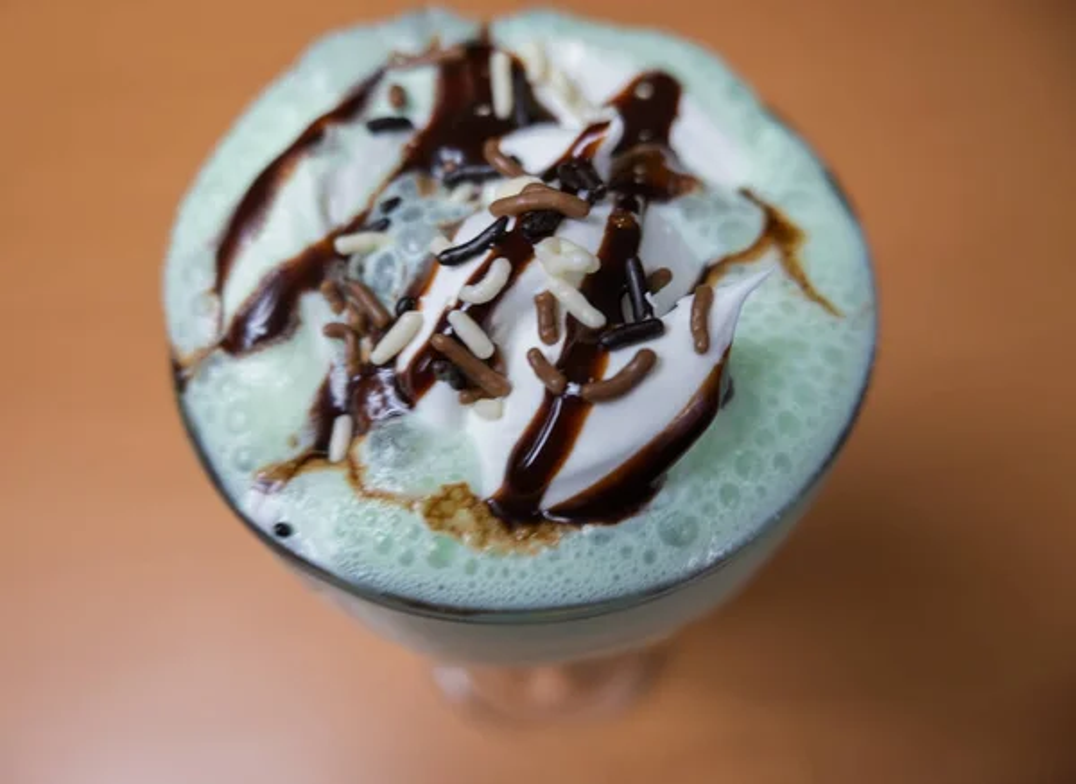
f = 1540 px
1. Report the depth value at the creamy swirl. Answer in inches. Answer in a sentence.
The distance from the camera to the creamy swirl comes out to 7.0 inches.
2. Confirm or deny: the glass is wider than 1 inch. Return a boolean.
True
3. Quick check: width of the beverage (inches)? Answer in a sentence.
In reality, the beverage is 3.3 inches wide.
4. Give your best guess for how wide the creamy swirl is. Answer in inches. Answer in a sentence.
The span of the creamy swirl from edge to edge is 2.8 inches.
